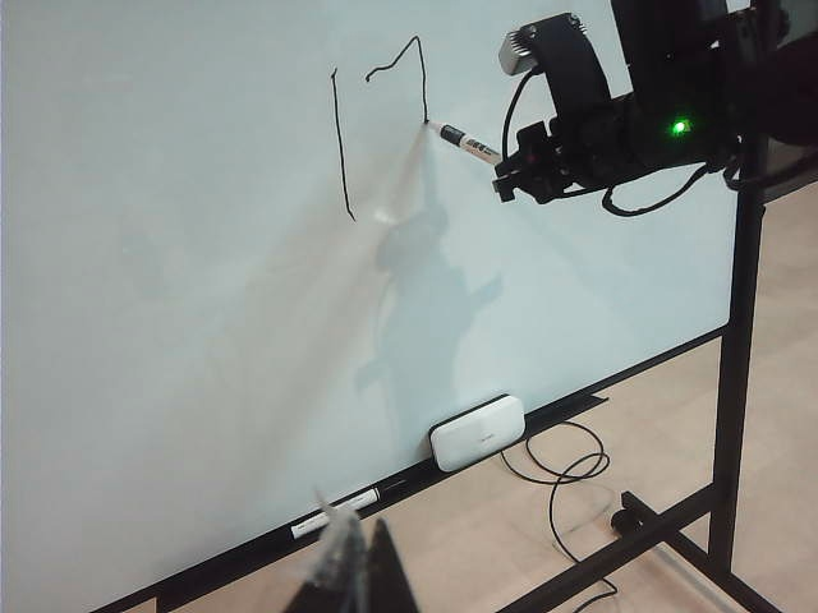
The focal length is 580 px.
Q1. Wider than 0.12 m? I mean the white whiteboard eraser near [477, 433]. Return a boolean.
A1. False

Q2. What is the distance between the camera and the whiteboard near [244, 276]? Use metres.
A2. 0.565 m

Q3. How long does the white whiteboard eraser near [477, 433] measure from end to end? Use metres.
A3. 0.131 m

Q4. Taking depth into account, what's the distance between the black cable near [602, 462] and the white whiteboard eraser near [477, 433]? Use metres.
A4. 1.059 m

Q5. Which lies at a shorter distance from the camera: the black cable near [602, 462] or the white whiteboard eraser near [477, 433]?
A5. The white whiteboard eraser

